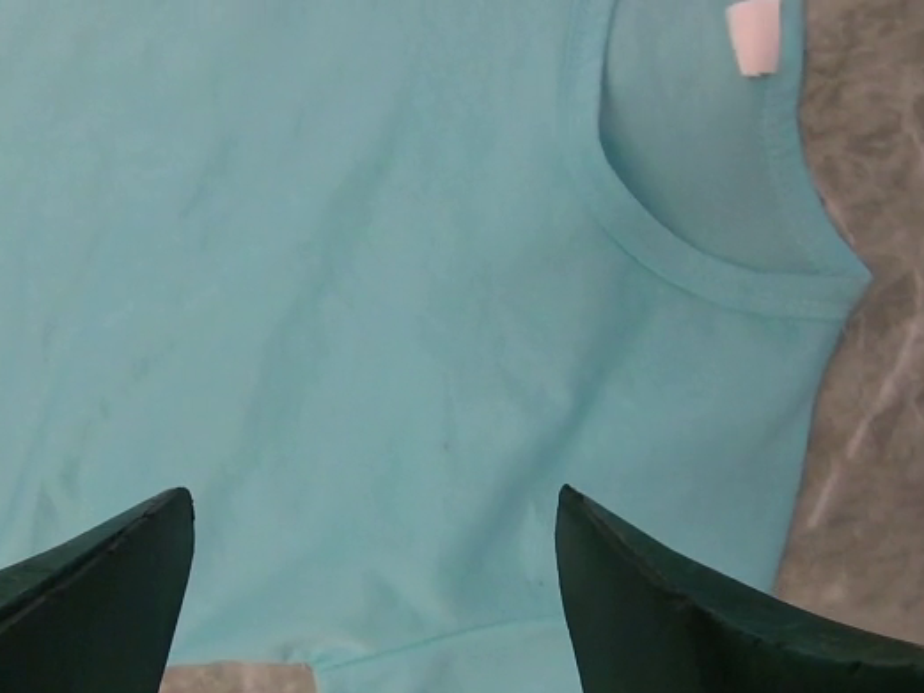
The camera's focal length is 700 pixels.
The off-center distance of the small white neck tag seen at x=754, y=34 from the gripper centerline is 13.3 centimeters right.
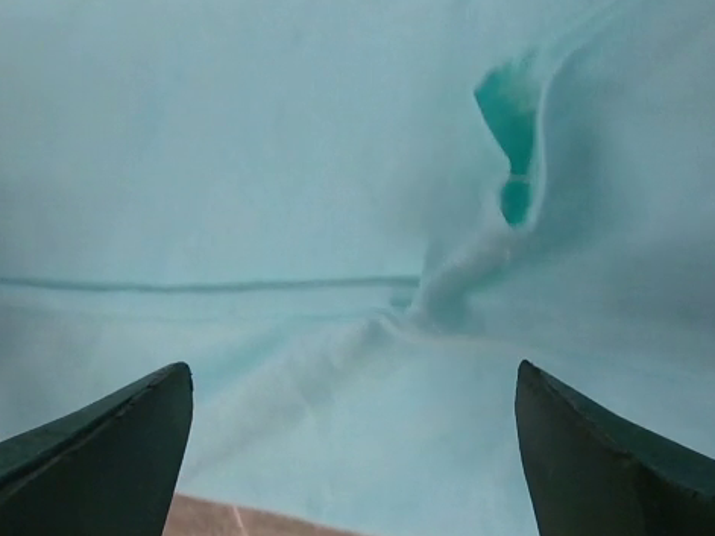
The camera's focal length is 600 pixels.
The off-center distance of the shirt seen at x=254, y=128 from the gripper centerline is 3.8 centimeters left.
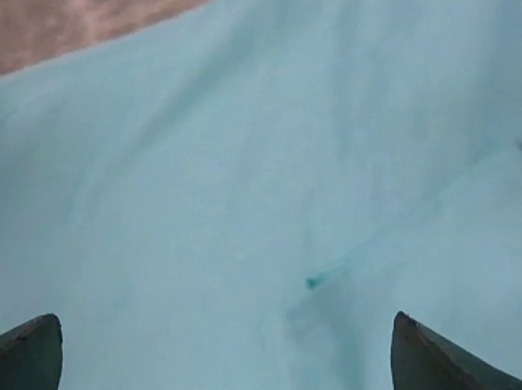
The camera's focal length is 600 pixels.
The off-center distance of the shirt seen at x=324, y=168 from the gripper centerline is 4.5 centimeters right.
